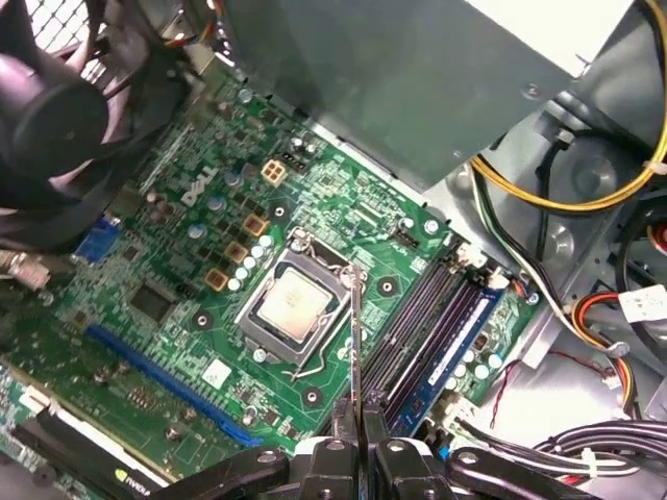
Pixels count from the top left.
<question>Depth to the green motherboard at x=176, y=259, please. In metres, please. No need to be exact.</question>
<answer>about 0.23 m</answer>
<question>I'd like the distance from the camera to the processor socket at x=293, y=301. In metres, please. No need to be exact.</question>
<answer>about 0.23 m</answer>
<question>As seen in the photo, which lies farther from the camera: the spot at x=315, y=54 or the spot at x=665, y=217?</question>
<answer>the spot at x=665, y=217</answer>
